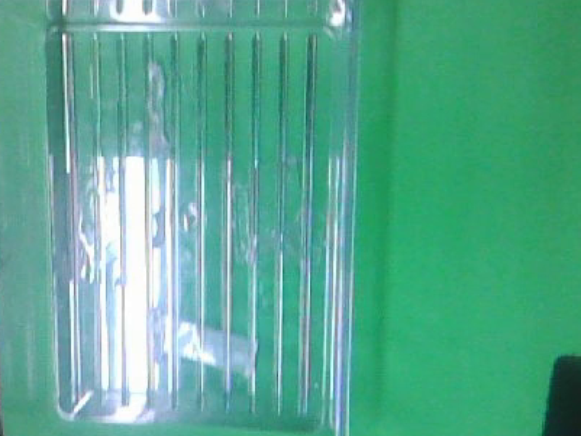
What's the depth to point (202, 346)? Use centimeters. 30.8
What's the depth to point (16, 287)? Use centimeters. 31.1
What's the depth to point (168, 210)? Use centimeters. 30.0
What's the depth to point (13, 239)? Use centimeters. 30.7
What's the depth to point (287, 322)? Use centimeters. 30.4
